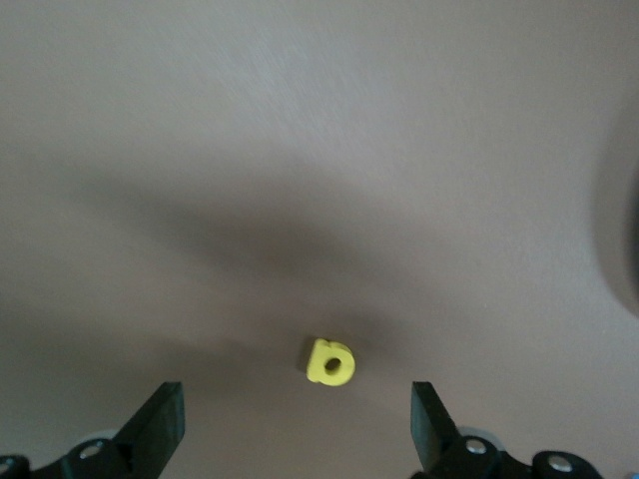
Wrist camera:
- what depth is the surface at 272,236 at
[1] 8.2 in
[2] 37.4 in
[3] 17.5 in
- 1
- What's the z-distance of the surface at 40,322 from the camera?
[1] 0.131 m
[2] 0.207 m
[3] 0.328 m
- 2
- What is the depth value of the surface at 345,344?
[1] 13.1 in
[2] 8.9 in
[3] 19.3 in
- 2
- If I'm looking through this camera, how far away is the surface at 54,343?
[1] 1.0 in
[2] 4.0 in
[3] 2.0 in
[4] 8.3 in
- 4
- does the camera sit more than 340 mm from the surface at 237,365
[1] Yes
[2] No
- 2
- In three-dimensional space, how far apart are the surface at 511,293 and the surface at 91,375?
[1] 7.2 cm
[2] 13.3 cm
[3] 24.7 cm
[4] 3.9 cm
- 3
